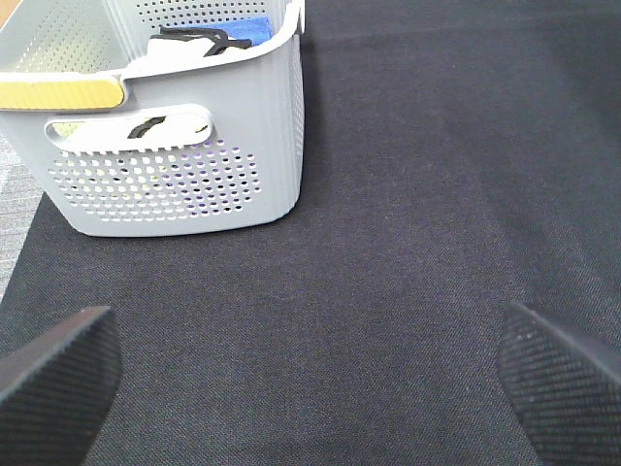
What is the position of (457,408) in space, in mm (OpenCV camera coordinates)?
(103, 136, 334)

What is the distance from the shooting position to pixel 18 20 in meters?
0.404

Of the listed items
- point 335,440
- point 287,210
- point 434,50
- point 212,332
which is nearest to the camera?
point 335,440

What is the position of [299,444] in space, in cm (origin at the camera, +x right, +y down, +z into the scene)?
(-0.6, 15.7, 32.6)

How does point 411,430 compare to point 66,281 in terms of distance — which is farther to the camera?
point 66,281

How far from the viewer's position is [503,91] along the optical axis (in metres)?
0.562

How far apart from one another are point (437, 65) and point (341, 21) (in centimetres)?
17.1

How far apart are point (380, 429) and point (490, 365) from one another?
0.093 metres

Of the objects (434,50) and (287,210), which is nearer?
(287,210)

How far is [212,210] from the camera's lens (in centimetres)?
42.7

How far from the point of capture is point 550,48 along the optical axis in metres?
0.613

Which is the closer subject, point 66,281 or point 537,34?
point 66,281

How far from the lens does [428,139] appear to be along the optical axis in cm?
51.8

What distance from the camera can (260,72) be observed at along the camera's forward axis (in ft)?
1.075

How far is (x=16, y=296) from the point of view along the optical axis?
1.386 feet

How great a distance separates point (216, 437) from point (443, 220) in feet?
0.863

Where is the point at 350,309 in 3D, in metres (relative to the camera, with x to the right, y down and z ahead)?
(0.034, 0.079, 0.390)

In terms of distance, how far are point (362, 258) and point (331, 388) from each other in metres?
0.118

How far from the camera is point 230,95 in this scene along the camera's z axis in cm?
33.5

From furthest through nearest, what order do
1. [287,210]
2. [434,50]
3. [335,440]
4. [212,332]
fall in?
[434,50] → [287,210] → [212,332] → [335,440]

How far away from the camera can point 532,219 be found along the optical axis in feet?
1.431

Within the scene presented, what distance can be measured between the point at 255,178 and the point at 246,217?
5.1 cm

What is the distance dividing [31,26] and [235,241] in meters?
0.257
